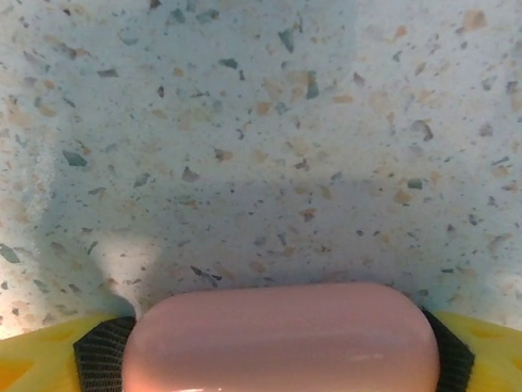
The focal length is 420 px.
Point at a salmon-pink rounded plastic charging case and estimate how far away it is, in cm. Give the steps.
Location: (331, 355)
Endpoints: (125, 356), (437, 356)
Size in the image = 437 - 125 = 312 px
True size ~ 5.7 cm
Depth = focal length * true size / size in the image = 420 * 5.7 / 312 = 7.7 cm
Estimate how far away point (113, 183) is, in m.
0.078
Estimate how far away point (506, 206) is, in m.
0.081
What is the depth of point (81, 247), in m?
0.084
